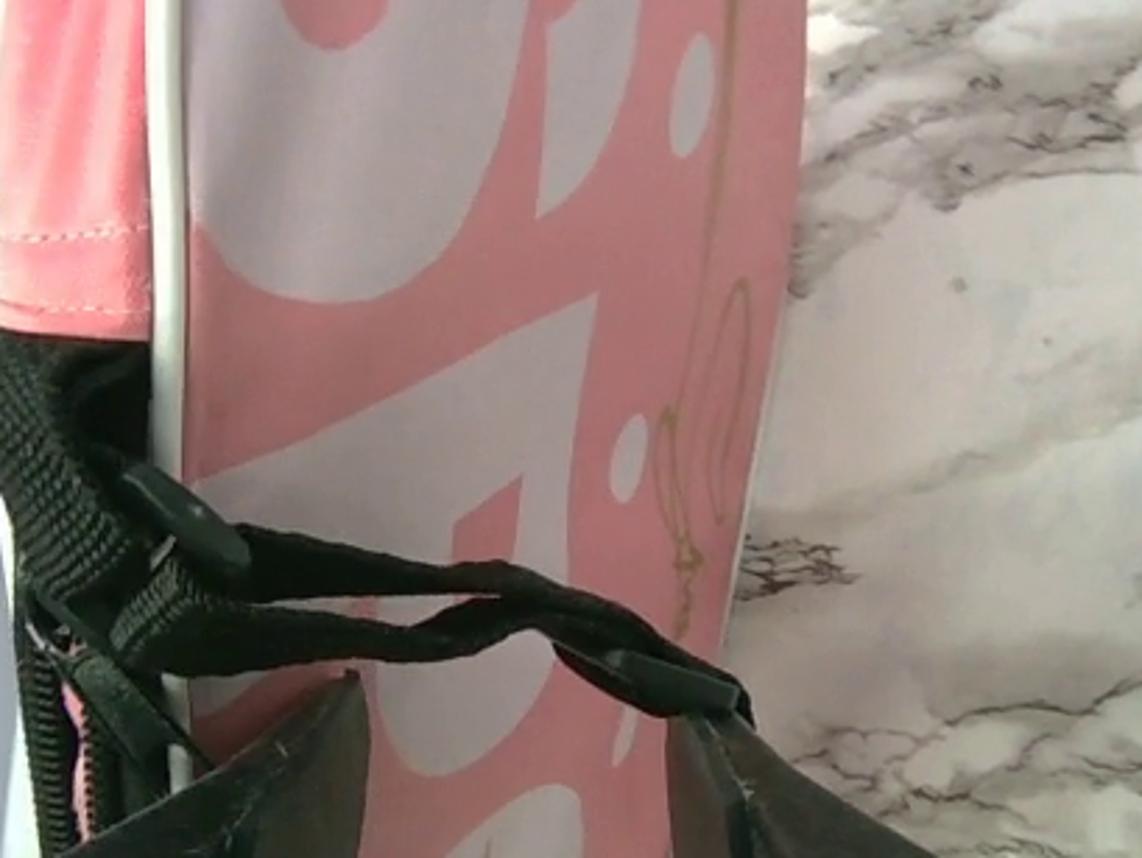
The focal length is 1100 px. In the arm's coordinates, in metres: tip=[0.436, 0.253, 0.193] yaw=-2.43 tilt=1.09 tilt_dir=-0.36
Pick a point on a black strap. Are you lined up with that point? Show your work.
Black strap: pixel (141, 591)
Spot straight below the gripper: (995, 646)
Offset right in the picture ≈ -0.002 m
Offset up in the picture ≈ 0.016 m
Picture right, in the arm's axes = (cos(yaw), sin(yaw)) = (cos(-2.43), sin(-2.43)) = (-0.757, -0.653)
Picture up, in the arm's axes = (-sin(yaw), cos(yaw)) = (0.653, -0.757)
Move = offset right * picture right + offset up * picture up = -0.002 * (-0.757, -0.653) + 0.016 * (0.653, -0.757) = (0.012, -0.011) m
New position = tip + move = (0.436, 0.253) + (0.012, -0.011) = (0.448, 0.242) m
Length of the move = sqrt(0.012^2 + (-0.011)^2) = 0.016 m
Lined up (within 0.02 m)? 0.016 < 0.02, so yes
